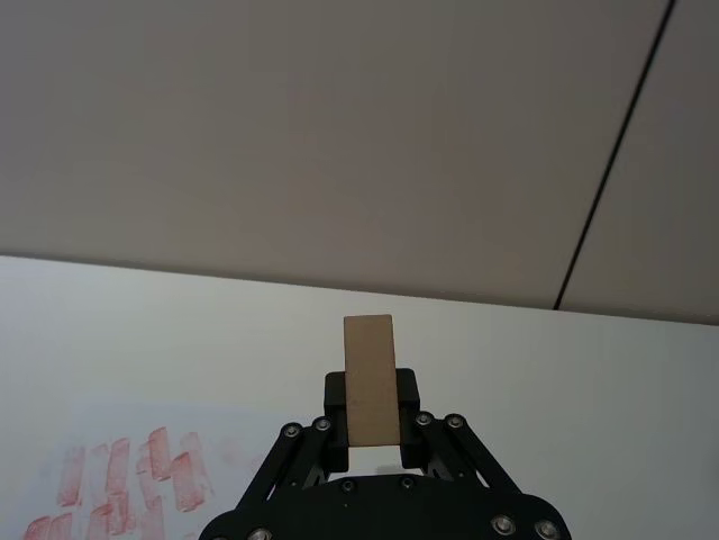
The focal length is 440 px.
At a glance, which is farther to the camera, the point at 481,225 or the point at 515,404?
the point at 481,225

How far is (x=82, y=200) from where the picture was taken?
427 mm

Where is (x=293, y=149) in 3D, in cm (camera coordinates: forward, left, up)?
(35.8, 5.1, 9.8)

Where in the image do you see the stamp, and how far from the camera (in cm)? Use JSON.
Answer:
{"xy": [370, 379], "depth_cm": 16.2}

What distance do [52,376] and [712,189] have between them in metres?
0.535

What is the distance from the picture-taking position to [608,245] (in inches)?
14.63

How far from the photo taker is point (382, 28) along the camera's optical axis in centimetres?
29.1

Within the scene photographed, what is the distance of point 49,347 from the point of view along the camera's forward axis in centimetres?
38.2

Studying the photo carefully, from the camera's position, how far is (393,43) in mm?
295

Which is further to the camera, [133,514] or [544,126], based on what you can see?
[544,126]

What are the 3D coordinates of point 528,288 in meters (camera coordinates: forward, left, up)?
(0.415, -0.161, -0.017)

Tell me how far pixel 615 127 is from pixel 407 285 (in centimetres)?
21.6

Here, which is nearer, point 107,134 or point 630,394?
point 630,394

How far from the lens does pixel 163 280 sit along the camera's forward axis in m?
0.444

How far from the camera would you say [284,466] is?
136 millimetres

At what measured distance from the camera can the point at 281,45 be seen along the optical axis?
30.7cm

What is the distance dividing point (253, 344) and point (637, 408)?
1.025 ft

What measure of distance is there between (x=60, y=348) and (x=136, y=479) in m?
0.156
